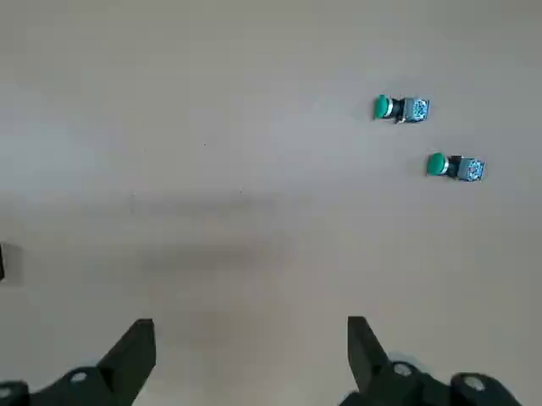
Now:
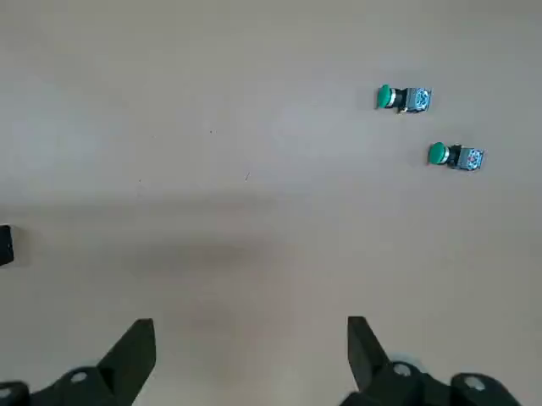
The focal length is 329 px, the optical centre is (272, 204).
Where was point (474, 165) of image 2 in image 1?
[475, 176]
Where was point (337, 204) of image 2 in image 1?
[335, 216]
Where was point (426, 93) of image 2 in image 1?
[424, 103]
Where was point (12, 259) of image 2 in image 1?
[3, 276]
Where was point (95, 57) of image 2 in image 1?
[87, 69]
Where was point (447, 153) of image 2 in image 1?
[447, 164]
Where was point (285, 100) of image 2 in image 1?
[281, 111]
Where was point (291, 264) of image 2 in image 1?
[289, 278]
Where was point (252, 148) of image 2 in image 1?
[247, 160]
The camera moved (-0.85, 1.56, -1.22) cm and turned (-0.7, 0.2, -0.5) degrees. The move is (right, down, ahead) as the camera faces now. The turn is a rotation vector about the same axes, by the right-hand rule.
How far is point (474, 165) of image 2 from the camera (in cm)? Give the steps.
Match in image 1: (475, 176)
Lens distortion: small
Without the rotation = (475, 176) rotated by (0.7, -0.2, 0.5) degrees = (474, 174)
Parallax in y = 174 - 165 = 9 px, too small to triangulate
Depth by eye ≈ 55.9 cm
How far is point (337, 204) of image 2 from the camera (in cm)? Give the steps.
Match in image 1: (335, 216)
Lens distortion: small
Without the rotation = (335, 216) rotated by (0.7, -0.2, 0.5) degrees = (334, 213)
Parallax in y = 213 - 204 = 9 px, too small to triangulate
Depth by eye ≈ 59.0 cm
